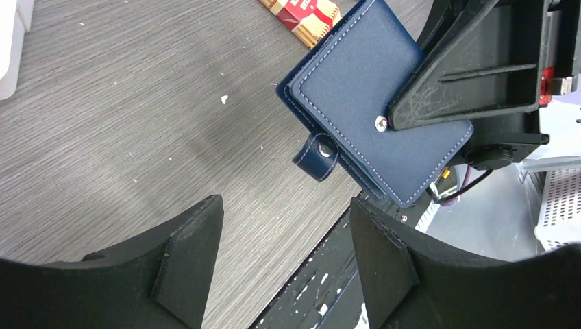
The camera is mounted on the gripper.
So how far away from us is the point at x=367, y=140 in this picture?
16.3 cm.
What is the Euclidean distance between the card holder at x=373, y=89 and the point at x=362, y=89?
0.7 cm.
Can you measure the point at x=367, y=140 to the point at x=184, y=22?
23.5 cm.
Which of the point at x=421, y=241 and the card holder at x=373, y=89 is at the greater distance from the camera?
The card holder at x=373, y=89.
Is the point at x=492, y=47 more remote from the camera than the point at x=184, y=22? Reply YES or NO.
NO.
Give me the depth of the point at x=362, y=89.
15.7 cm.
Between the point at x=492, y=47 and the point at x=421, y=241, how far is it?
13.5 cm.
